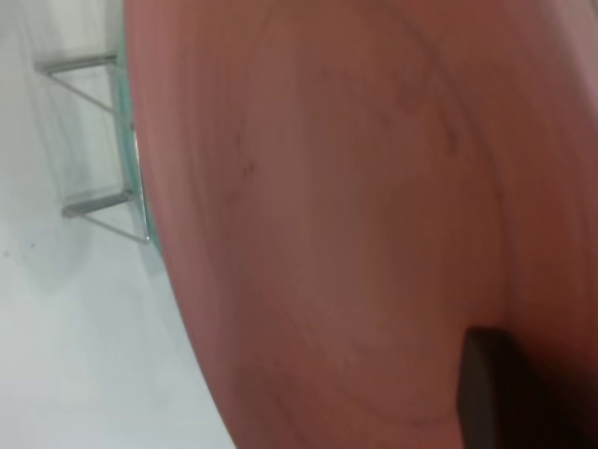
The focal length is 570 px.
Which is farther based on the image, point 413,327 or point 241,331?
point 241,331

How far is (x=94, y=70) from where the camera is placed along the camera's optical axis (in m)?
0.34

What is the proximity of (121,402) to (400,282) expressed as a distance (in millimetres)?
314

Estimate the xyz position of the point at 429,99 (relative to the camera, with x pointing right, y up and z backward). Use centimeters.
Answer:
(3.2, 3.1, -13.7)

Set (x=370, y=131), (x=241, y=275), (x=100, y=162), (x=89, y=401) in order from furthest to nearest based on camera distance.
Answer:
(x=89, y=401), (x=100, y=162), (x=241, y=275), (x=370, y=131)

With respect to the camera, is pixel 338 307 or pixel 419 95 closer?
pixel 419 95

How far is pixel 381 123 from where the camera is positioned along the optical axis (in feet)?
0.51

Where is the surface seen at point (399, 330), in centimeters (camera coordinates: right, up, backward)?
(3.2, -3.1, -17.3)

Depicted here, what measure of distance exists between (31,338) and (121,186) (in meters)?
0.11

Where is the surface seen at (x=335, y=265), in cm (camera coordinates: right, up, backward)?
(1.4, -1.2, -19.4)

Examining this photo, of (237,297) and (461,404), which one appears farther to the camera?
(237,297)

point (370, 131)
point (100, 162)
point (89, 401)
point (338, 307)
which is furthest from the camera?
point (89, 401)

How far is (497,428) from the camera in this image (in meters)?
0.08

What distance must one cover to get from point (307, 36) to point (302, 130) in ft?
0.10

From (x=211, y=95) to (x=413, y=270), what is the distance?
4.19 inches

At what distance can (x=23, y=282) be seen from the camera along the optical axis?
0.34m

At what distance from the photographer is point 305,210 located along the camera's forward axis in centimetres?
20.0

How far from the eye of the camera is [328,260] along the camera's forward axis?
19.7cm

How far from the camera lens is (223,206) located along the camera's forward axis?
0.24 meters

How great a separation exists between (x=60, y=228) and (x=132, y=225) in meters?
0.05

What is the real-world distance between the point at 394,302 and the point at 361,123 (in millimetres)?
54

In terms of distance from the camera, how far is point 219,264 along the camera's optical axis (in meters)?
0.25

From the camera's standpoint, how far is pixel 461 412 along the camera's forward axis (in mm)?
124
